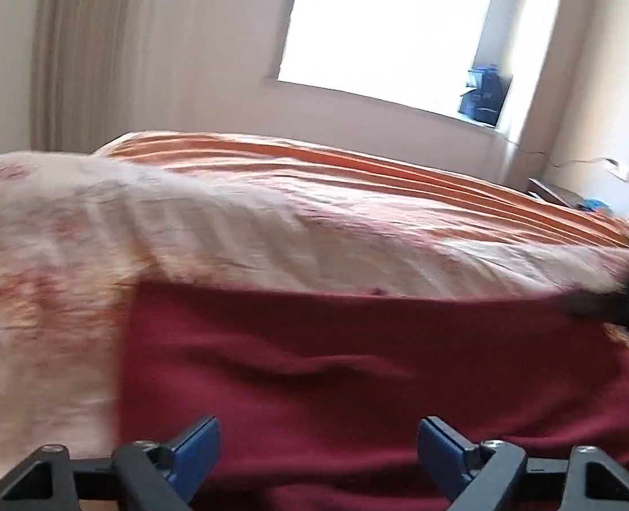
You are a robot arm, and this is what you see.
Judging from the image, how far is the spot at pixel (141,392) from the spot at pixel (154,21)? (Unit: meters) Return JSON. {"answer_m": 2.21}
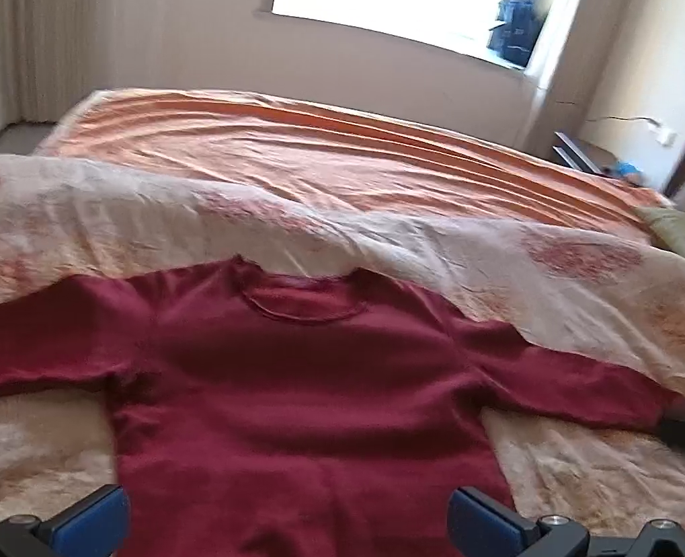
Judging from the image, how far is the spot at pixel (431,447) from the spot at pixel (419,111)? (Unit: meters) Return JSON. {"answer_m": 2.40}
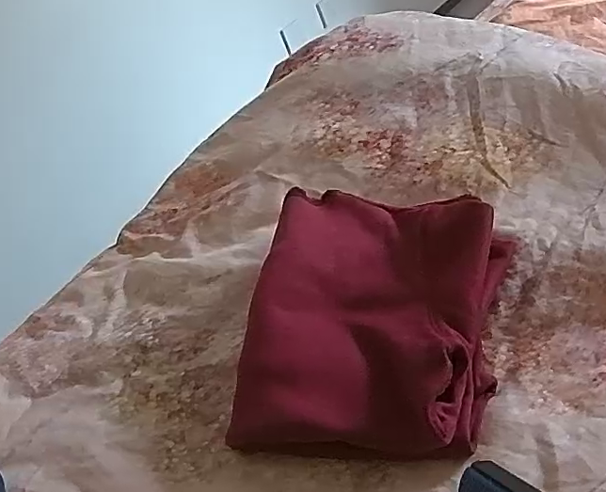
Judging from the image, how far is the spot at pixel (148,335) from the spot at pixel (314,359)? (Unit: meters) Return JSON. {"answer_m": 0.21}
